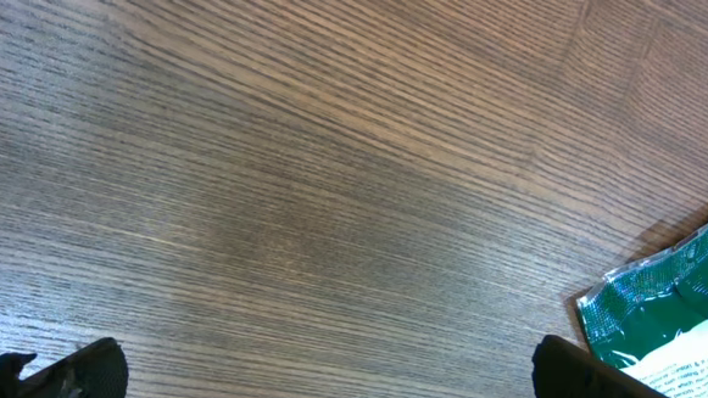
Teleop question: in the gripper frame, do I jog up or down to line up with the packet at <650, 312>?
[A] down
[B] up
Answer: [A] down
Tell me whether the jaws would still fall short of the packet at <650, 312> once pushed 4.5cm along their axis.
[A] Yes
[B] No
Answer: [A] Yes
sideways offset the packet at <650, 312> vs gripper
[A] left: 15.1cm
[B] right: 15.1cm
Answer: [B] right: 15.1cm
